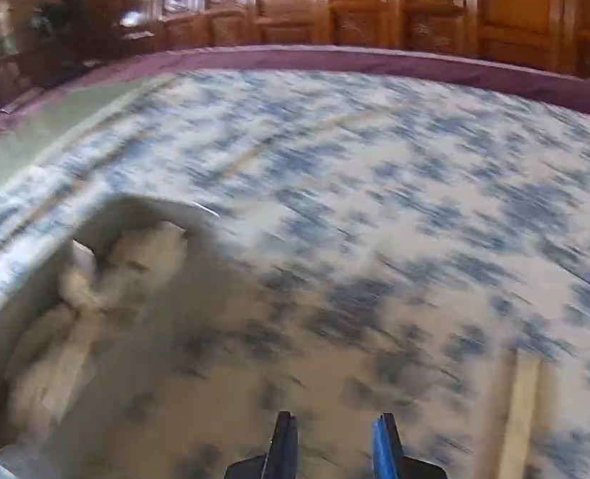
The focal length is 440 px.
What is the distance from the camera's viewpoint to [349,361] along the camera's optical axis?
0.818ft

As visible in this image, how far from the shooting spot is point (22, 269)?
1.246 ft

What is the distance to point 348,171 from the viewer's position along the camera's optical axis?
42.0 cm

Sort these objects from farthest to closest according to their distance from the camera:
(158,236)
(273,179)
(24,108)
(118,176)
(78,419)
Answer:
(24,108)
(118,176)
(273,179)
(158,236)
(78,419)

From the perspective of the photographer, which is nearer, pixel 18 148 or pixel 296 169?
pixel 296 169

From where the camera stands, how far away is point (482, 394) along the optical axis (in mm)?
218

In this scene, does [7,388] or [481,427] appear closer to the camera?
[481,427]

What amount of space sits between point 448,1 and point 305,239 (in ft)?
3.505

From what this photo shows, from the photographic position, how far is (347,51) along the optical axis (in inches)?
46.84

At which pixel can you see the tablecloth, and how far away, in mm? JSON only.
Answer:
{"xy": [481, 238], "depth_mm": 321}

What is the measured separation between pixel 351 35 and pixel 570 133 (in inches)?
36.68

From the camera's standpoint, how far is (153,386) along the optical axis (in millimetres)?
253

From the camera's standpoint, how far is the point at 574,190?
365mm

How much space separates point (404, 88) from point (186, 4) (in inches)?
49.20

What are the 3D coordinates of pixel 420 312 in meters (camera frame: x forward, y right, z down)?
(0.271, 0.080, 0.046)

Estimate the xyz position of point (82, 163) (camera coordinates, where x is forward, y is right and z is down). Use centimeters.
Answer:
(54.2, -28.3, -11.1)

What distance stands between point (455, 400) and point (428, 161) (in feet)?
0.871

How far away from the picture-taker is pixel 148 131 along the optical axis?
58.4 centimetres
